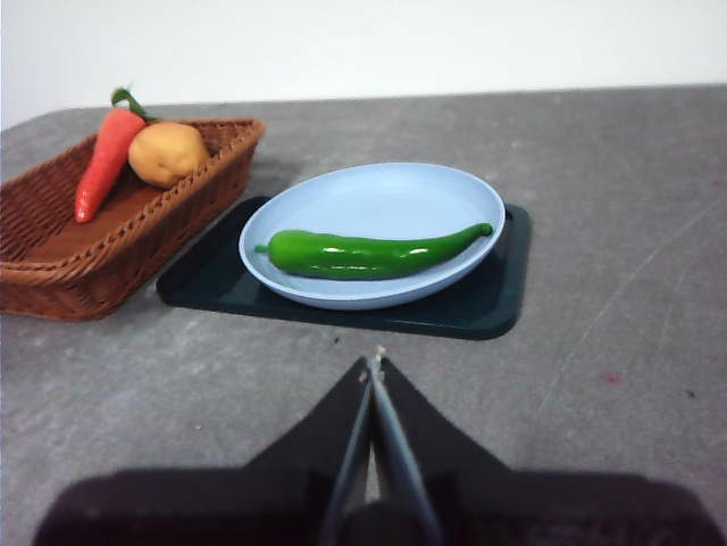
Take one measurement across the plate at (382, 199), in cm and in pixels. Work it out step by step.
Real size ≈ 19.0 cm
Edges: (239, 255), (505, 217)
Apparent size = √((505 - 239)² + (255 - 217)²) = 269 px
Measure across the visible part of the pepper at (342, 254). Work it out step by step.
Real size ≈ 13.8 cm
Edges: (270, 257), (464, 250)
Apparent size = √((464 - 270)² + (257 - 250)²) = 194 px
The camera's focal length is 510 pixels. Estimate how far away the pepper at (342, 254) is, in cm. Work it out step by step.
Depth = focal length · real size / apparent size = 510 · 13.8 / 194 = 36.3 cm
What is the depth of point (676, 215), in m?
0.39
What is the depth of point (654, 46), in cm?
61.5
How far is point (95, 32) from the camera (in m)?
0.82
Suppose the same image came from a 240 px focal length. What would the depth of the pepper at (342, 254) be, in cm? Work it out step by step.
Depth = focal length · real size / apparent size = 240 · 13.8 / 194 = 17.1 cm
